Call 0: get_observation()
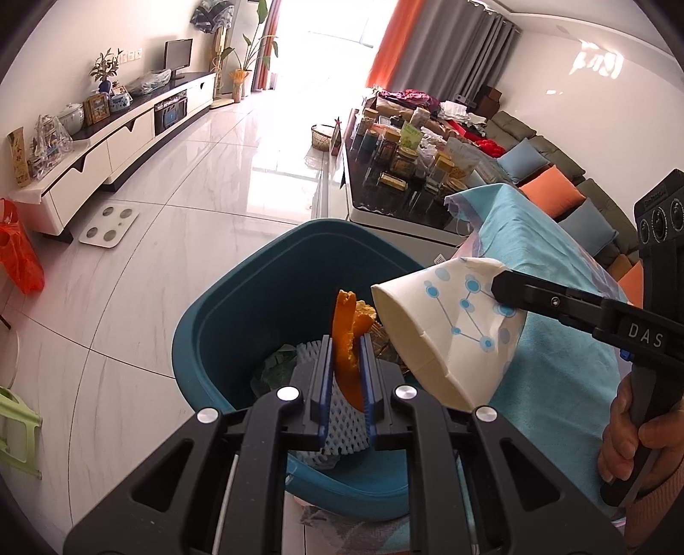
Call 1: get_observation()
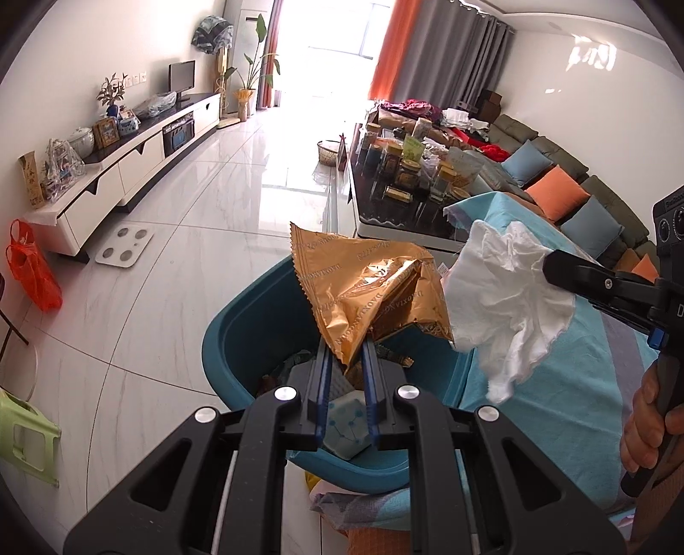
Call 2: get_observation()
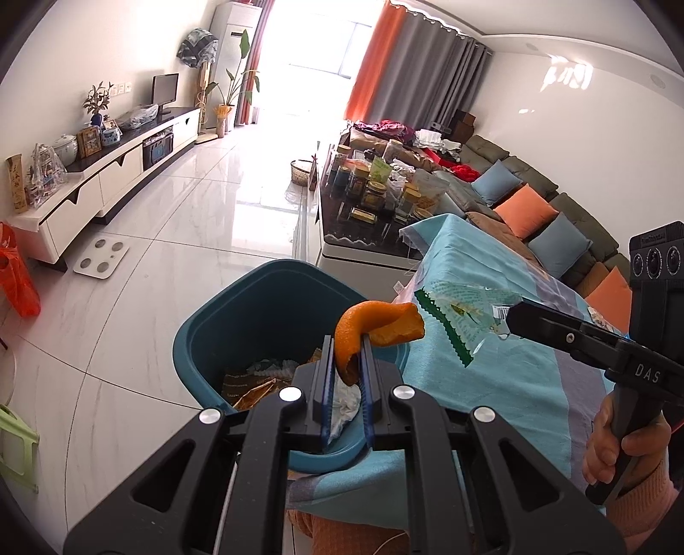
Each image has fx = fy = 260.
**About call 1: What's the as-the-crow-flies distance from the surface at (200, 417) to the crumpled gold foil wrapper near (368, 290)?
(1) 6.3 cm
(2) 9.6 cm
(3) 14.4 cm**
2

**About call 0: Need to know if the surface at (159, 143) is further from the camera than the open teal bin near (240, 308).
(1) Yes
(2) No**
1

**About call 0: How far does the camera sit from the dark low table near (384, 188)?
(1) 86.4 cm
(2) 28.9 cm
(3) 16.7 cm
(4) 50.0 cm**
1

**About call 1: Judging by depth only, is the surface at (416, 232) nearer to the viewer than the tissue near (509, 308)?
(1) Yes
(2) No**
2

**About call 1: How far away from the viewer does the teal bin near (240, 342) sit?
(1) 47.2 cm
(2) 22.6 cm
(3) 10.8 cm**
2

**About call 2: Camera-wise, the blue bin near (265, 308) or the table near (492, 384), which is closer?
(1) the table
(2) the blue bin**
1

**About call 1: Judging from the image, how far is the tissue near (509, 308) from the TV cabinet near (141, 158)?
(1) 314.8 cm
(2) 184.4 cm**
2

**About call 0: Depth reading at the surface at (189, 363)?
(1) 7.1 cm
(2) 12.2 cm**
2

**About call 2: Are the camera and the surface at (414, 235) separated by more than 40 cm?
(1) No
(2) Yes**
2

